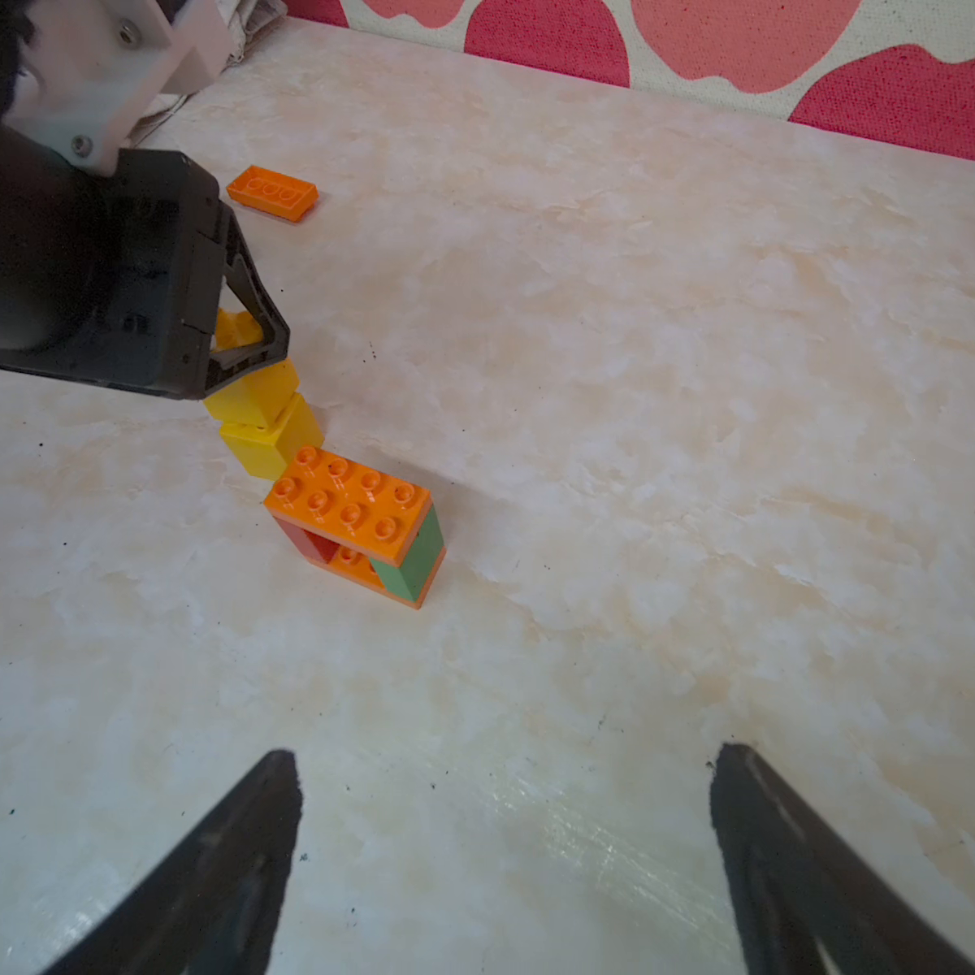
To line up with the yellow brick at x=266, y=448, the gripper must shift left.
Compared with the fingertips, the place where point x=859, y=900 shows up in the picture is lower.
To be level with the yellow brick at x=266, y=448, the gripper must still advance 17.0 cm.
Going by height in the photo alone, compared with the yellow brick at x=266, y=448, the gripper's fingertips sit lower.
